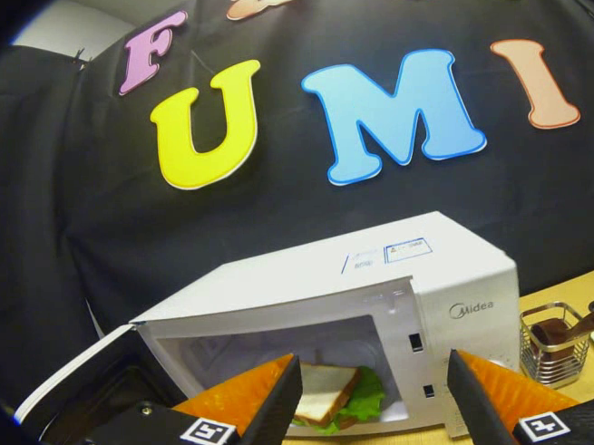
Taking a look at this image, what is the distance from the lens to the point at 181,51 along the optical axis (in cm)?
67.9

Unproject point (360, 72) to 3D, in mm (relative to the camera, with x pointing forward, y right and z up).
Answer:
(551, 116, 377)

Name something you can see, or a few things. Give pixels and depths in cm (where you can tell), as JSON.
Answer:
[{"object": "wire basket", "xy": [550, 349]}, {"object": "brown utensil", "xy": [587, 322], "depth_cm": 14.6}, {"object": "oven door", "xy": [88, 376]}, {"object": "sandwich", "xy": [331, 399], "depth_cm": 27.6}, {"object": "microwave oven", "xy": [369, 304], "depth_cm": 20.7}]

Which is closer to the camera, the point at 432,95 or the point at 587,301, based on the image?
the point at 587,301

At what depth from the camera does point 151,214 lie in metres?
0.70

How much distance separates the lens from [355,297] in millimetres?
209

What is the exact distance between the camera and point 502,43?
17.84 inches

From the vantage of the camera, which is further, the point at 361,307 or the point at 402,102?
the point at 402,102

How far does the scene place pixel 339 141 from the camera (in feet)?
1.86

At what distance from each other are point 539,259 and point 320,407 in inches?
21.39

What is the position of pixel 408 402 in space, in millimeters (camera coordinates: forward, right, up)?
(221, 98, -204)

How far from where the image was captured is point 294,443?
0.27m

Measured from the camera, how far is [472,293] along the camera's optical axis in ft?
0.54

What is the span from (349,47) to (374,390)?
0.74 m

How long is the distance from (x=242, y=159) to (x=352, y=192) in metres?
0.25

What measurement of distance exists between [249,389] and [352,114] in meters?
0.58

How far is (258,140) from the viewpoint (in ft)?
2.00

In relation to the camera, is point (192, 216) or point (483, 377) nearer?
point (483, 377)
